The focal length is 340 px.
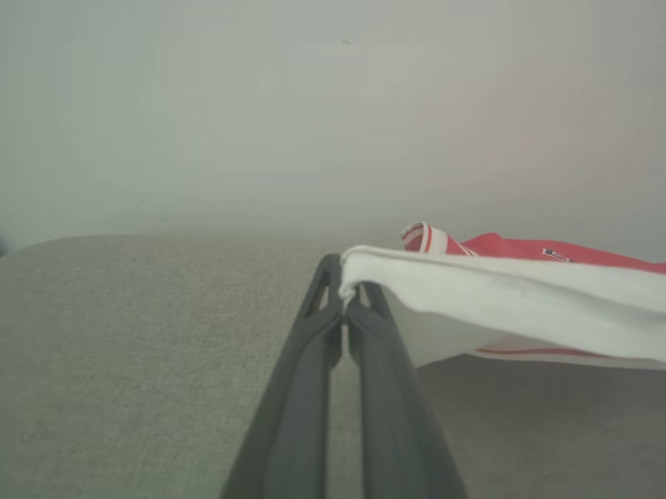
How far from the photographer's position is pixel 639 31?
0.32 meters

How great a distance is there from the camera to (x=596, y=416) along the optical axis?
0.20 meters

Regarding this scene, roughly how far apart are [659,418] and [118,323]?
14.67 inches

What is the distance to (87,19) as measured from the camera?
15.22 inches

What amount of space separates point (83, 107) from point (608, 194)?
0.70 meters

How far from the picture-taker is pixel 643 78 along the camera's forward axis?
1.116 feet

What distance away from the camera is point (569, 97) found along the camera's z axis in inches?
14.26

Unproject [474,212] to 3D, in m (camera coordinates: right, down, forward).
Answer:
(0.196, -0.052, 0.458)

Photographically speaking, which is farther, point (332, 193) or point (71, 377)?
point (332, 193)

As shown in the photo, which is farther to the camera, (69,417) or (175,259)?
(175,259)

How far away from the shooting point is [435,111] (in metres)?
0.39

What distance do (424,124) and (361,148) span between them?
0.271 ft

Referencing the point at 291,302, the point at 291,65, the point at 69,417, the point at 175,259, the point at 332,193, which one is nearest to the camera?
the point at 69,417

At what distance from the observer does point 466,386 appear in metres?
0.22

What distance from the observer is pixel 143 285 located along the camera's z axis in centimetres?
29.1

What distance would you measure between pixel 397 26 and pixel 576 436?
392 mm

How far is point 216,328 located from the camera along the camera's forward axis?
0.831 ft

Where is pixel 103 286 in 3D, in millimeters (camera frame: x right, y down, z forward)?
(-185, 30, 289)

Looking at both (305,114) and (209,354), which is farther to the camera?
(305,114)

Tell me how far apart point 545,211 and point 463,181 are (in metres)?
0.13

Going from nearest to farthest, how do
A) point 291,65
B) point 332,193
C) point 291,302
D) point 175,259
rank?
point 291,302, point 175,259, point 291,65, point 332,193

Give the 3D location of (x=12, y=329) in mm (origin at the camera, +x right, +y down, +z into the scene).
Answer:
(-224, 56, 249)
